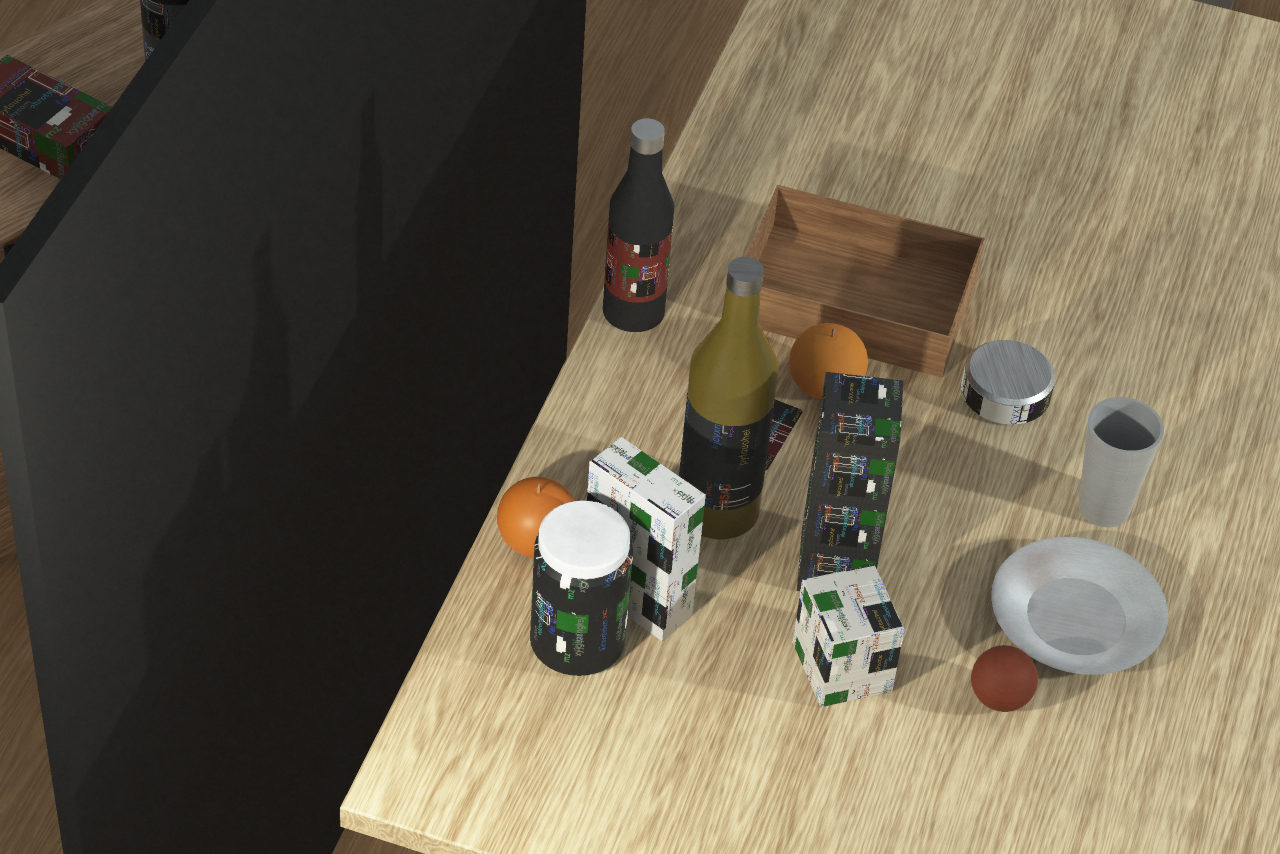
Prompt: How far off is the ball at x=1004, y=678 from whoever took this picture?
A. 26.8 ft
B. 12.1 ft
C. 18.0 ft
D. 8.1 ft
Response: D

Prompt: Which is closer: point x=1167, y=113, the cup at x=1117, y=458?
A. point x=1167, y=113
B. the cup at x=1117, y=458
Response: B

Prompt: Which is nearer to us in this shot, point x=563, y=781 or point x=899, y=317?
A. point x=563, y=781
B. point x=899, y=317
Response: A

